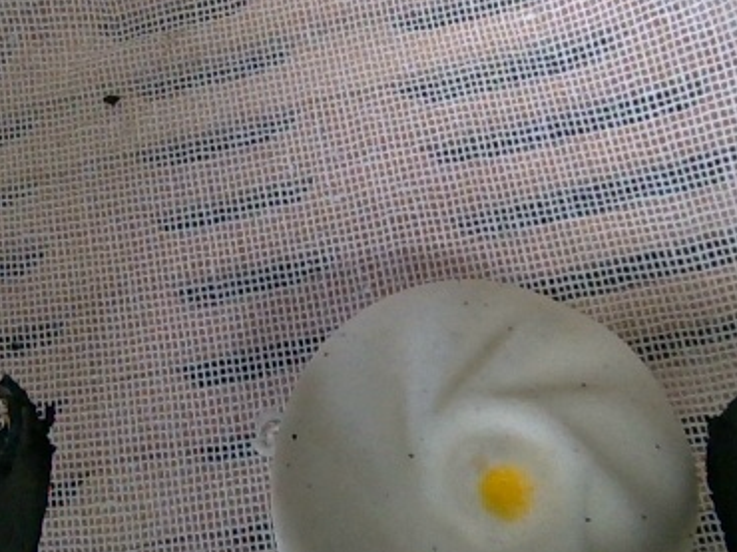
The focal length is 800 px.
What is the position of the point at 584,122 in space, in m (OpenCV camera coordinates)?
(0.037, -0.027, 0.142)

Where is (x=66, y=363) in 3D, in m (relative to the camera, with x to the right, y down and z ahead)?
(-0.052, 0.015, 0.132)

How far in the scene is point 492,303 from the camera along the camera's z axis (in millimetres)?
106

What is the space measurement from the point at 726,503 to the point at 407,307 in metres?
0.044

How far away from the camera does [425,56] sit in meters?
0.145

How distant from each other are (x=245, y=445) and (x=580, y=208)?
0.225 feet

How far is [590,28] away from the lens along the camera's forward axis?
142 mm

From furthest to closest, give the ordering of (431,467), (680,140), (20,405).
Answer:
(680,140) → (20,405) → (431,467)

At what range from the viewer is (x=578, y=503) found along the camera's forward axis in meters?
0.091

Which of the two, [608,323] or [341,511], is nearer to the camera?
[341,511]

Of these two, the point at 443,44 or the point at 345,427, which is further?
the point at 443,44

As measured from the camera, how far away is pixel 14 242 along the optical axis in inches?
5.44

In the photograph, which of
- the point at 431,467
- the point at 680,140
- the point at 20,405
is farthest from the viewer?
the point at 680,140

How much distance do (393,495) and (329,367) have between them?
0.064 feet

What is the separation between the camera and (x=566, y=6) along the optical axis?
14.3 centimetres

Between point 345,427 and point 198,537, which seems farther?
point 198,537

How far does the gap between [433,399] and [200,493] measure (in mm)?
50

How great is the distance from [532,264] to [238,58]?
0.065 meters

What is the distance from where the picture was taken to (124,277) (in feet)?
0.448

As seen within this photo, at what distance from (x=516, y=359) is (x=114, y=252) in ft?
0.245

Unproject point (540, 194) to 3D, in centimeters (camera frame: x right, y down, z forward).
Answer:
(2.9, -1.4, 13.9)

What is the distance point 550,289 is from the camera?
13.5cm

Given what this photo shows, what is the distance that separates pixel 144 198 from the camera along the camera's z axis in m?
0.140
